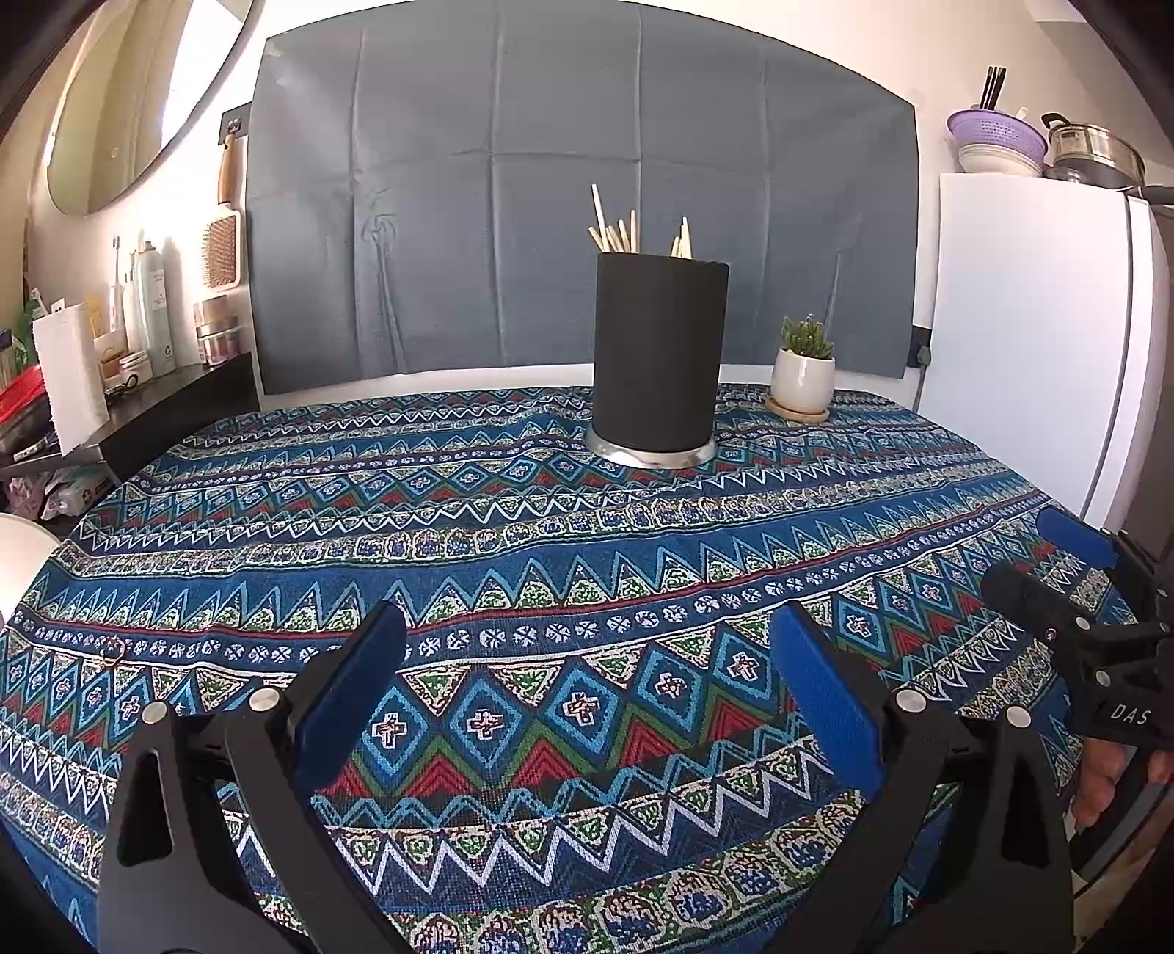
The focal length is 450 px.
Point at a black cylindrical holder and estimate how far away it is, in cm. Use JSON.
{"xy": [658, 306], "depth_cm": 30.5}
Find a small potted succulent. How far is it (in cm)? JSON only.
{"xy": [805, 365], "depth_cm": 45.7}
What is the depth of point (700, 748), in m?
0.14
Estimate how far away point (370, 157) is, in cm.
45.2
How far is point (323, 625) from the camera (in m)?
0.18
